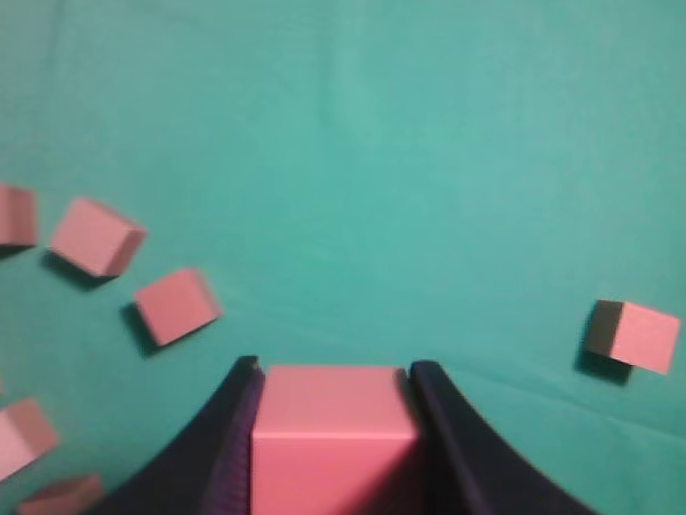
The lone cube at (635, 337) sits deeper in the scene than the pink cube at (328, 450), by 8.0 in.
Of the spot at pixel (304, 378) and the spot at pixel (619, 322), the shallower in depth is the spot at pixel (304, 378).
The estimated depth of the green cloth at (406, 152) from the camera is 12.7 in.
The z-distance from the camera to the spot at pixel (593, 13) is 12.8 in.
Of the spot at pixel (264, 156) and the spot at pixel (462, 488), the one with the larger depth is the spot at pixel (264, 156).
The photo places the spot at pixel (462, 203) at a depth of 12.7 in.
